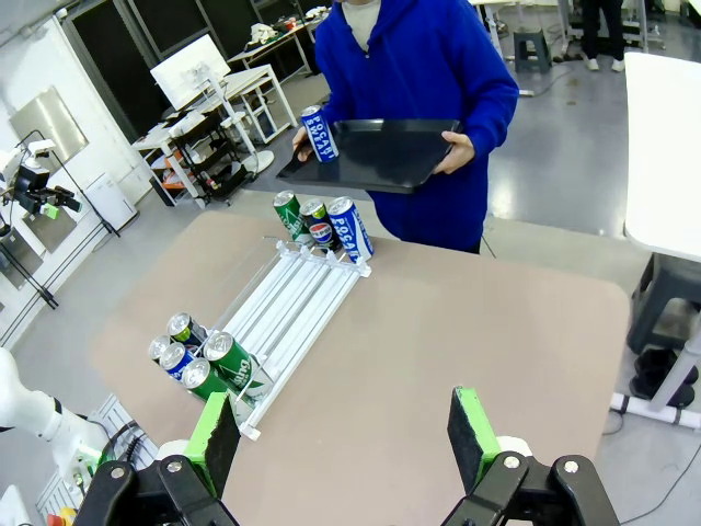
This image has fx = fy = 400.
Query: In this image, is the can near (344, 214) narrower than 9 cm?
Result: yes
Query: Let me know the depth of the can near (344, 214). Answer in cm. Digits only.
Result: 70.8
